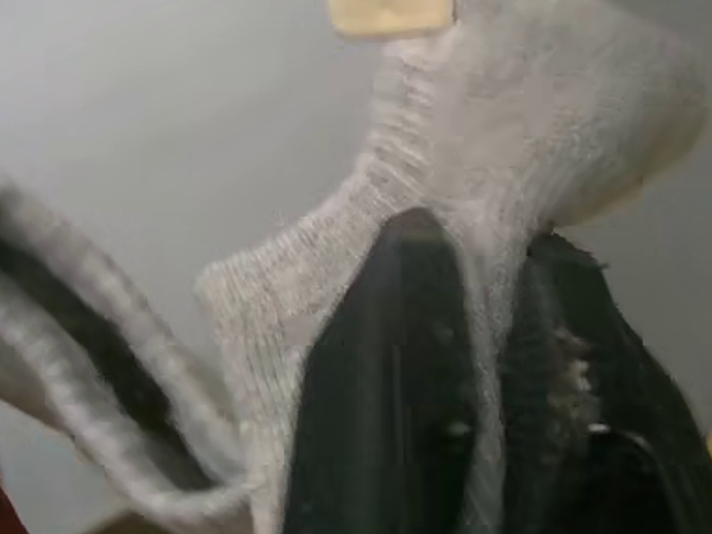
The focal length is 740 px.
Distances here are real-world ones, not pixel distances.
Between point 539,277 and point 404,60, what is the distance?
40 mm

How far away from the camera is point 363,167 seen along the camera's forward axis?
0.343ft

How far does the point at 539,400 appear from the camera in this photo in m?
0.07

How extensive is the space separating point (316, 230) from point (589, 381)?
1.92 inches

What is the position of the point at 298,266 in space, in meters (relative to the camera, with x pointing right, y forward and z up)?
(-0.008, 0.104, 0.000)

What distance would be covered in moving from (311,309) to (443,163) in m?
0.03

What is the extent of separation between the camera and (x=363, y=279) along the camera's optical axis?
0.08m

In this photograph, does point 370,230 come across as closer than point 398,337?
No

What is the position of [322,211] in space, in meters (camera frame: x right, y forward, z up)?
(-0.005, 0.107, 0.008)

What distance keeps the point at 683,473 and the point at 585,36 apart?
2.47 inches

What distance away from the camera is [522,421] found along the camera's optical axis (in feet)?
0.24

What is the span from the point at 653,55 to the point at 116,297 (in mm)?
90

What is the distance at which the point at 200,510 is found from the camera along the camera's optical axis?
107mm

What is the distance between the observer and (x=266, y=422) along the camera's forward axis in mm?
98

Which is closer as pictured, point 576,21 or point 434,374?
point 434,374

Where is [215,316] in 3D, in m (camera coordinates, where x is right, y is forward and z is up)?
(-0.020, 0.106, -0.007)

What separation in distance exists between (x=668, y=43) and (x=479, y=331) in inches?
2.31

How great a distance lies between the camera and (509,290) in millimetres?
84

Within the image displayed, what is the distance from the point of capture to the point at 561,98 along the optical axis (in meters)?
0.10

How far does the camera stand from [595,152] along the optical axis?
97 mm

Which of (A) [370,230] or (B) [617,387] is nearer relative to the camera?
(B) [617,387]
